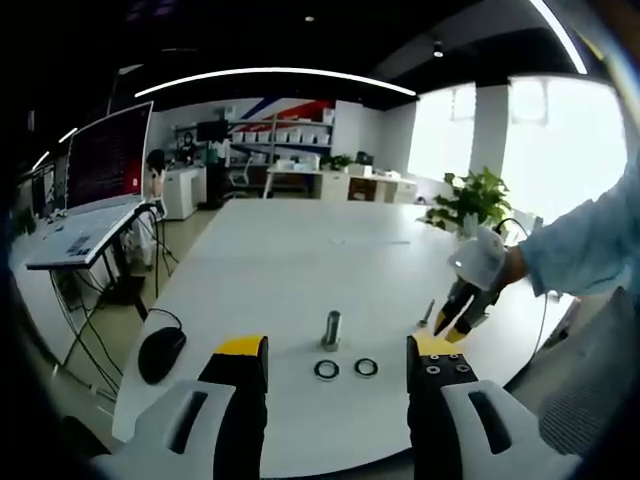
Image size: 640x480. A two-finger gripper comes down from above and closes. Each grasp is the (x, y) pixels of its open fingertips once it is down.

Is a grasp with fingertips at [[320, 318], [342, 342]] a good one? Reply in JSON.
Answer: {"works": true}

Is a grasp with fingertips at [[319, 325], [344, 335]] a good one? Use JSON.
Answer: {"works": true}

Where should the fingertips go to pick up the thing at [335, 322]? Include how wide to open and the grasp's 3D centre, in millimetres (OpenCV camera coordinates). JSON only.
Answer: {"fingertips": [[317, 323], [348, 335]], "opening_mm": 50, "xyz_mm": [-2, 125, 291]}

